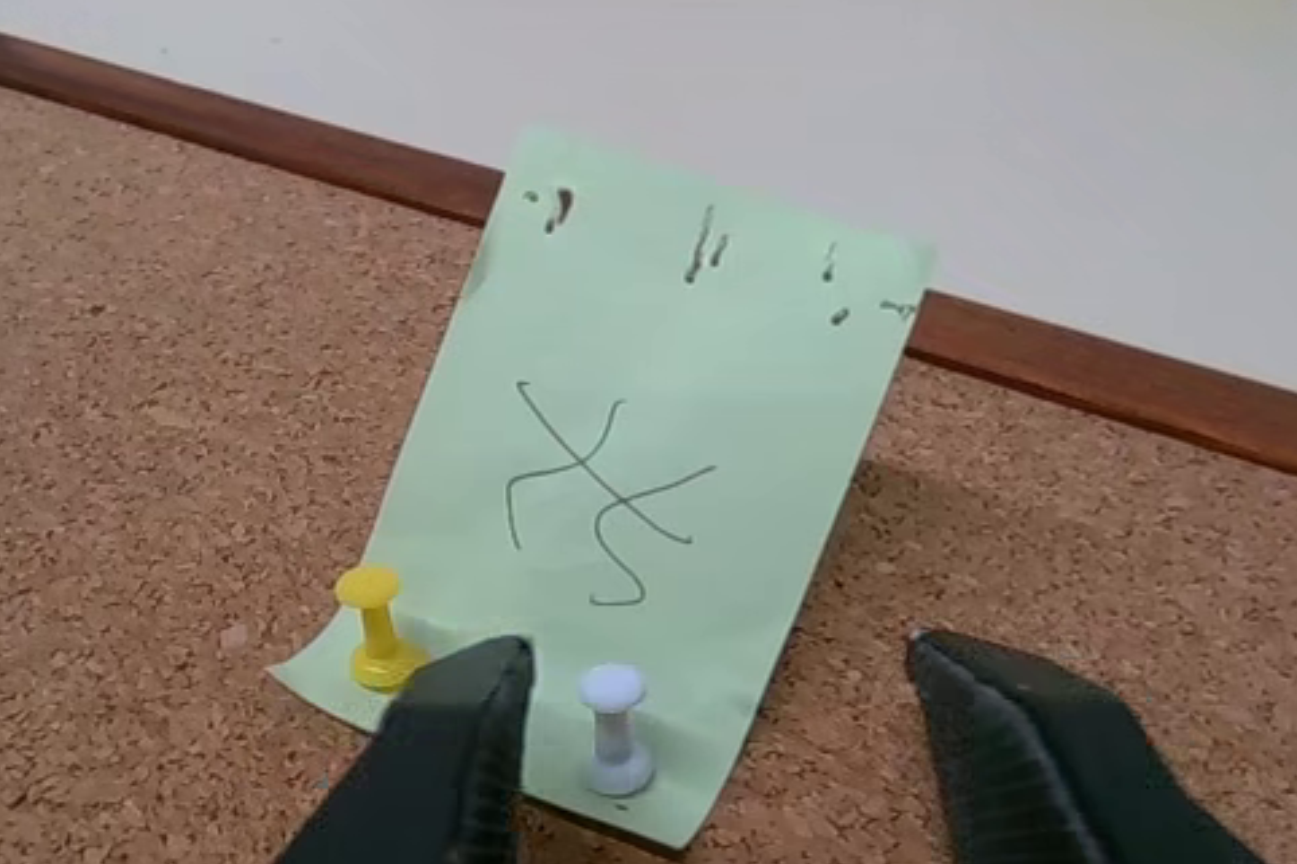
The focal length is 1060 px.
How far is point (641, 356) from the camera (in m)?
0.121
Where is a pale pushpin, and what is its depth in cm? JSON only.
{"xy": [612, 725], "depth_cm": 10.4}
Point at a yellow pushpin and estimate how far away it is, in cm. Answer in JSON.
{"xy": [375, 623], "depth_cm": 11.1}
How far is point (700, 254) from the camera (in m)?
0.120
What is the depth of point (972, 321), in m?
0.169
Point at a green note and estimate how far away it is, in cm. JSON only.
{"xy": [647, 477], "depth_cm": 12.0}
